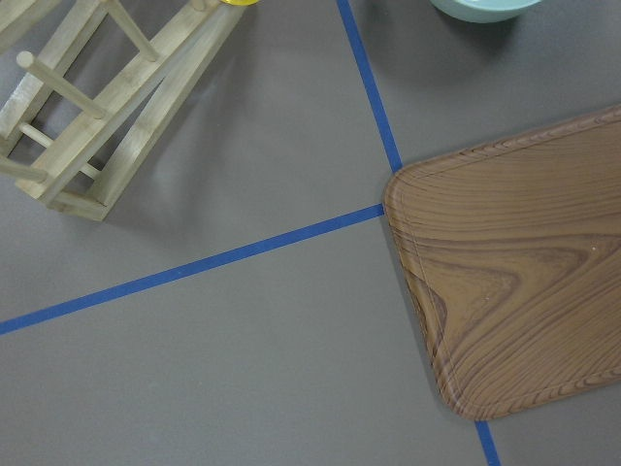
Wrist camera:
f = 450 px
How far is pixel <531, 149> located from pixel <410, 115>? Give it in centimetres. The Euclidean distance from pixel <531, 149> to pixel <410, 115> measures 10.3 centimetres.
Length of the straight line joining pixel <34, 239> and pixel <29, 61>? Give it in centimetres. In the real scene, pixel <34, 239> and pixel <29, 61> are separated by 21.0 centimetres, point to point.
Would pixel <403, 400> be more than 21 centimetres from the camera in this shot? yes
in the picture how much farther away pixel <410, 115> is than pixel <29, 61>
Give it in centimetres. The depth of pixel <410, 115> minus the depth of pixel <29, 61> comes out to 16.3 centimetres.
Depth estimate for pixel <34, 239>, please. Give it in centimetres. Looking through the camera, pixel <34, 239> is about 38.9 centimetres away.
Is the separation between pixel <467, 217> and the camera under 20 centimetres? no
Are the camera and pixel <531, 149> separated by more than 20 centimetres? yes
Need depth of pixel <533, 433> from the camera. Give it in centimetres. By my estimate, pixel <533, 433> is 36.8 centimetres from the camera.
